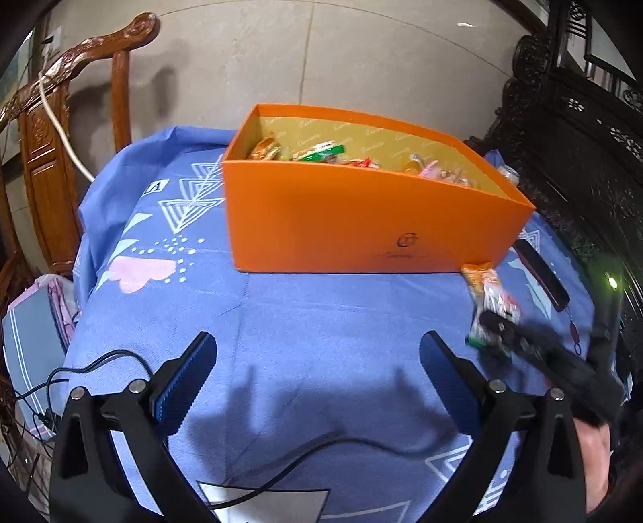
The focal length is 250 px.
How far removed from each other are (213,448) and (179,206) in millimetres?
297

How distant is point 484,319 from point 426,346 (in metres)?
0.133

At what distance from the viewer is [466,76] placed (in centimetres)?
37.9

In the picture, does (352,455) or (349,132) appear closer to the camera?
(352,455)

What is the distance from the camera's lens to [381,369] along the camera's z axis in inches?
7.40

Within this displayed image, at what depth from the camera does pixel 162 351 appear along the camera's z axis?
169mm

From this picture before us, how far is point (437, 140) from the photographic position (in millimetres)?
352

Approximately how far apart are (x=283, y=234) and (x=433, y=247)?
0.492 feet

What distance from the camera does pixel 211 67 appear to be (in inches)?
13.38

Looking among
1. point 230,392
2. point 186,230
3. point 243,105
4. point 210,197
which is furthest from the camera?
point 243,105

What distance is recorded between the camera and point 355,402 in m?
0.167

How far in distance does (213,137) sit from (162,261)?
0.303 metres

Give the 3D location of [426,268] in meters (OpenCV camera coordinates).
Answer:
(0.122, 0.003, 0.260)

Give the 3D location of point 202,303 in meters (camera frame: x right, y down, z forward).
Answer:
(-0.105, 0.035, 0.207)

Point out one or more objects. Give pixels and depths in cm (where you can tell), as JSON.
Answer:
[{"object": "carved wooden chair", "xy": [52, 133]}, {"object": "blue cloth", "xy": [322, 322], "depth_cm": 21.3}, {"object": "black cable", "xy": [281, 475]}, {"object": "orange box", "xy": [362, 225], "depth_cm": 20.4}]

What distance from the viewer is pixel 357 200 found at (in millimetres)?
183

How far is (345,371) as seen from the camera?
0.184 meters
